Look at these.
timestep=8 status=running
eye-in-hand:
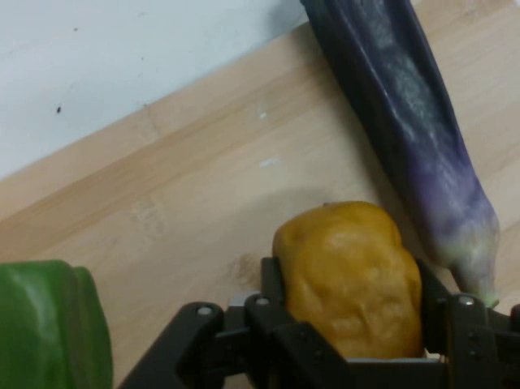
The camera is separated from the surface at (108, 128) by 248 mm.
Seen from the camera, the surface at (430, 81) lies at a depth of 208 mm.
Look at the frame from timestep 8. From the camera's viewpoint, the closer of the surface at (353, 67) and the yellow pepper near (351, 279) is the yellow pepper near (351, 279).
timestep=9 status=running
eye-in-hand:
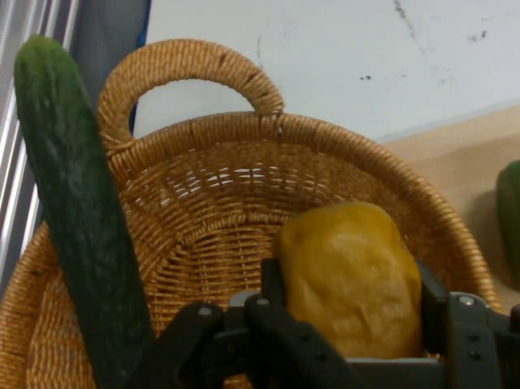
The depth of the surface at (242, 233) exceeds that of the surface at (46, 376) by 57 mm.
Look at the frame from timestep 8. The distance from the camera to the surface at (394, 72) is 211 mm.
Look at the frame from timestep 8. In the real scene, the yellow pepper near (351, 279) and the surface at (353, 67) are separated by 108 mm, point to point.
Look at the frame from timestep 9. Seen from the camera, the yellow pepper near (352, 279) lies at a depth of 148 mm.
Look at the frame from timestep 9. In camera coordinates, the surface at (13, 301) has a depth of 276 mm.
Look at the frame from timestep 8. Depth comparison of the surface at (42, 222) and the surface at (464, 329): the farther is the surface at (42, 222).
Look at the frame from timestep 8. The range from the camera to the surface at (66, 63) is 271 mm.
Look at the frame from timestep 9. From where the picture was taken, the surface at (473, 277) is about 230 mm away.
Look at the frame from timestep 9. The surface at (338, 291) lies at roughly 148 mm from the camera.
